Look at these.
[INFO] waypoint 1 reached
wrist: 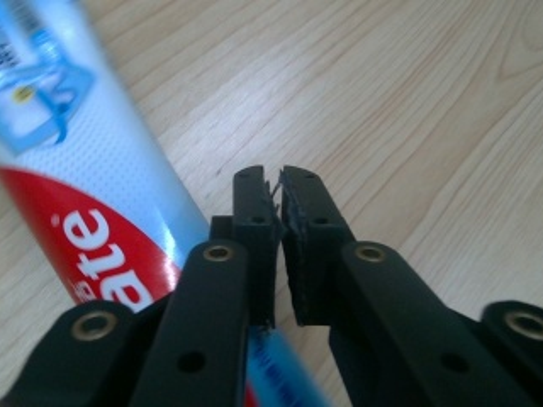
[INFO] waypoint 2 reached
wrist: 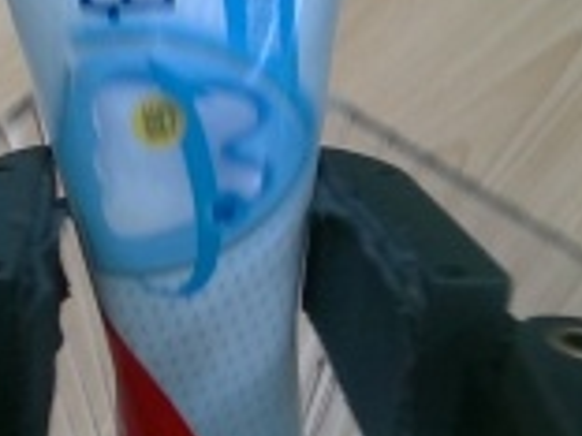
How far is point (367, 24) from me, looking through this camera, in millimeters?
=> about 296 mm
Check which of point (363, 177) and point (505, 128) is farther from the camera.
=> point (505, 128)
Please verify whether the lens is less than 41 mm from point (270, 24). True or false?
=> false
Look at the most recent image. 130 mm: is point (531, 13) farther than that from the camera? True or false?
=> true
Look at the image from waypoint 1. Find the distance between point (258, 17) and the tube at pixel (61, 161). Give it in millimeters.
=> about 104 mm
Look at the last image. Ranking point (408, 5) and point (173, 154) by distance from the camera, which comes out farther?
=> point (408, 5)
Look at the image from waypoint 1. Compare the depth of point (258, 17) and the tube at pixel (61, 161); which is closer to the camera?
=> the tube at pixel (61, 161)
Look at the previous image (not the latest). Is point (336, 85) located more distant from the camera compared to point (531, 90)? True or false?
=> false
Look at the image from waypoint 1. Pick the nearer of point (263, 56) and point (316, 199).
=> point (316, 199)
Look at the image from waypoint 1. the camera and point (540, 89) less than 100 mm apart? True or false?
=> false
